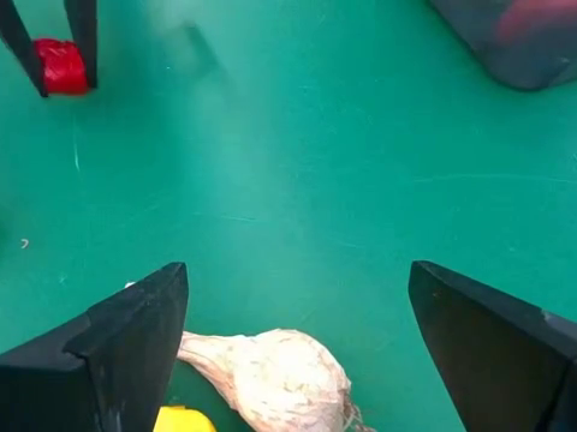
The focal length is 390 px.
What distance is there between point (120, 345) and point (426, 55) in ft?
0.85

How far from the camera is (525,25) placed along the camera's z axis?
0.738ft

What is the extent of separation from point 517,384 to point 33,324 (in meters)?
0.19

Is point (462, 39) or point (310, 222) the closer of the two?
point (310, 222)

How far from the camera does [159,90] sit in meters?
0.23

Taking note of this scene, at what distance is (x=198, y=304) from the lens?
18.2cm

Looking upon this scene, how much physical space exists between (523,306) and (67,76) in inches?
8.40

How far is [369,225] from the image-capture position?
0.21 metres

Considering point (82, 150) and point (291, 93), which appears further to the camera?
point (291, 93)

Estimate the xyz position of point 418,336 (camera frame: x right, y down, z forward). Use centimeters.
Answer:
(6.0, 5.6, 18.4)

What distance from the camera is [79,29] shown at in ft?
0.62

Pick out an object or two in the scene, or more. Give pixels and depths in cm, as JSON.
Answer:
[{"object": "smooth white garlic bulb", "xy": [278, 372], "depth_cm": 13.7}]

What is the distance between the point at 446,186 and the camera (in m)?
0.22

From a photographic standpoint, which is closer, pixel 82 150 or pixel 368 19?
pixel 82 150

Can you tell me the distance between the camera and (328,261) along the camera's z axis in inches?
7.72

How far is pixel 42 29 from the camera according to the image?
24.6 centimetres

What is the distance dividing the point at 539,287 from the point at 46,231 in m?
0.25

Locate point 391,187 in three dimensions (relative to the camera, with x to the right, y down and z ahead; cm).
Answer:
(5.5, -1.5, 21.6)
